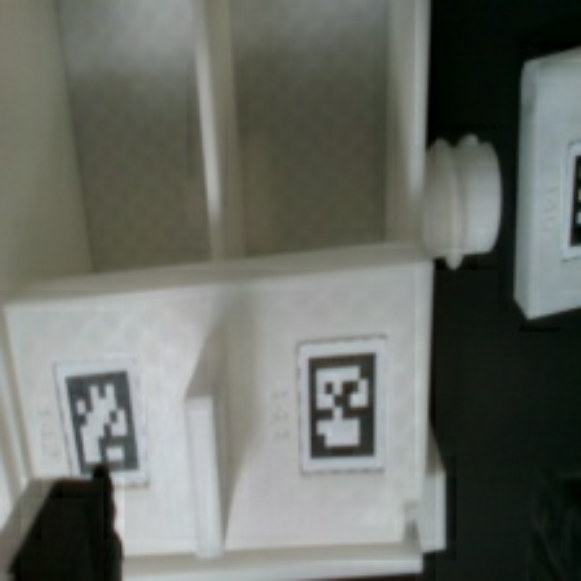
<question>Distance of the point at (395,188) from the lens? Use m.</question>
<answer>0.142 meters</answer>
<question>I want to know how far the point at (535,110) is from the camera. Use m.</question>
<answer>0.147 meters</answer>
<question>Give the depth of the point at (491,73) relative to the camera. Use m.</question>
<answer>0.156 meters</answer>
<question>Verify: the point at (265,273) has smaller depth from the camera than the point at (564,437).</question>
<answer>yes</answer>
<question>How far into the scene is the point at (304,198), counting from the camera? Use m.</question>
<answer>0.166 meters</answer>
